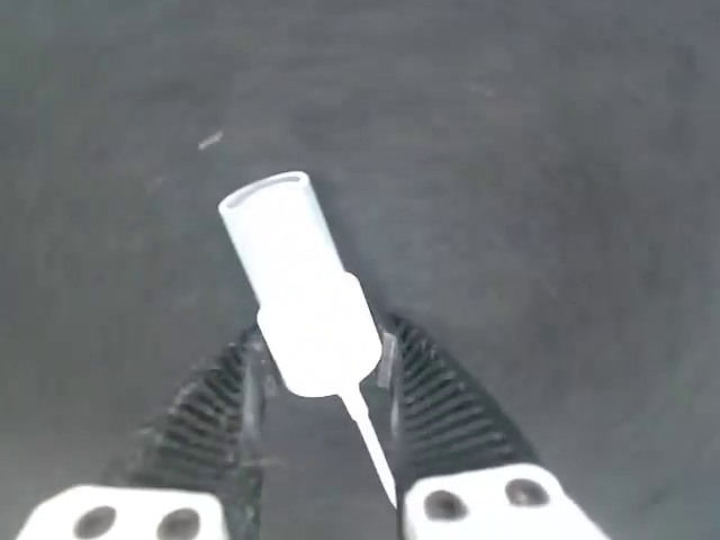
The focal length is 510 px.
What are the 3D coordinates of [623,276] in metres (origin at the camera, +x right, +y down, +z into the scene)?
(0.065, 0.003, 0.122)

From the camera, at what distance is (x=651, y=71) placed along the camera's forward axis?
0.099 meters

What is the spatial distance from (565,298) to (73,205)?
0.366 feet

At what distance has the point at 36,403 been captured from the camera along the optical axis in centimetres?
12.6

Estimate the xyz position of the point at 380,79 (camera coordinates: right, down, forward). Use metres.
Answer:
(0.005, -0.035, 0.095)

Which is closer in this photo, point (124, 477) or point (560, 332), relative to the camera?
point (124, 477)

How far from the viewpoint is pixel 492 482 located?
8.0cm

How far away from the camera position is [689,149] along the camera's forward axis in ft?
0.352

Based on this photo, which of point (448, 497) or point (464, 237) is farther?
point (464, 237)

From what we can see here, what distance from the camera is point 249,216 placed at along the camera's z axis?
0.107 m

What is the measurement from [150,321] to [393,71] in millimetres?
76

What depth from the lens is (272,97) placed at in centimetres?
9.5

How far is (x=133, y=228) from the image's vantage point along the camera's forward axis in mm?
106

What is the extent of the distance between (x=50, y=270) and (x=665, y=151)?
13.2 cm

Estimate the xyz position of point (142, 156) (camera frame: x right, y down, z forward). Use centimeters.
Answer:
(-4.1, -2.1, 9.9)

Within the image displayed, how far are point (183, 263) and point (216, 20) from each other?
4.9cm

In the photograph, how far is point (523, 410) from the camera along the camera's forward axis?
14.2 cm

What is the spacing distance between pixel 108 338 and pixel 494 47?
0.339 ft

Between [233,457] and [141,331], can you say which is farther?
[141,331]

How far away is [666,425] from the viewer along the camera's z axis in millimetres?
151

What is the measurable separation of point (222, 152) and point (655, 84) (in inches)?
3.37
